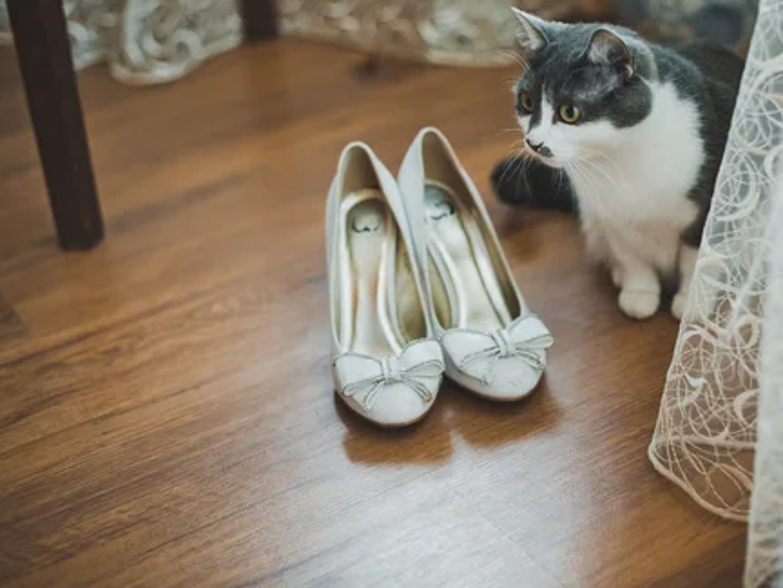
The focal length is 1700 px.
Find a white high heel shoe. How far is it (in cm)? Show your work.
Position in the image: (377, 298)
Edge pixels: (352, 146), (396, 425)
Size in pixels = √((396 − 352)² + (425 − 146)²) = 282 px
Physical size ≈ 21.6 cm
Depth = focal length × physical size / size in pixels = 1700 × 21.6 / 282 = 130.2 cm
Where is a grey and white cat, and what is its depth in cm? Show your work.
Position in the image: (624, 147)
Edge pixels: (584, 24), (675, 314)
Size in pixels = √((675 − 584)² + (314 − 24)²) = 304 px
Physical size ≈ 22.4 cm
Depth = focal length × physical size / size in pixels = 1700 × 22.4 / 304 = 125.3 cm
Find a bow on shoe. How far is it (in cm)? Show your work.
Position in the image: (499, 347)
Edge pixels: (448, 354), (551, 338)
Size in pixels = √((551 − 448)² + (354 − 338)²) = 104 px
Physical size ≈ 7.6 cm
Depth = focal length × physical size / size in pixels = 1700 × 7.6 / 104 = 124.2 cm
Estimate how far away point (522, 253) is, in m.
1.433
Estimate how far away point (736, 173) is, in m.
1.089
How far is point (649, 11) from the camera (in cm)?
164.9
